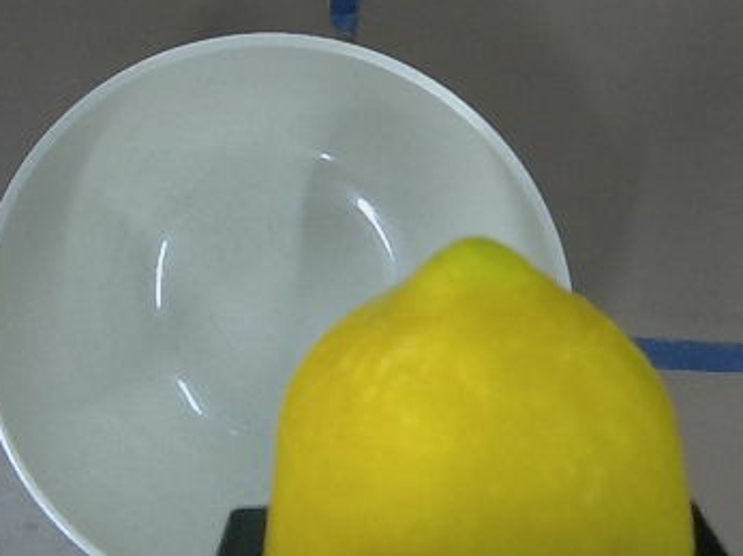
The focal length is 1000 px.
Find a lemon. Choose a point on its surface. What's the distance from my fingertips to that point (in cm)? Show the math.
Where the fingertips would meet: pixel (458, 554), depth ≈ 16.0 cm
Lemon: pixel (482, 539), depth ≈ 12.1 cm
Forward = object depth − fingertip depth = 12.1 − 16.0 = -3.9 cm
Right of the fingertips ≈ 0.0 cm
Down from the fingertips ≈ -1.6 cm
Total distance = √(forward² + right² + down²) = √((-3.9)² + 0.0² + (-1.6)²) = 4.2 cm
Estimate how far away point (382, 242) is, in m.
0.315
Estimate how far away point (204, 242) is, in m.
0.317
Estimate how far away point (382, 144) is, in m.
0.301
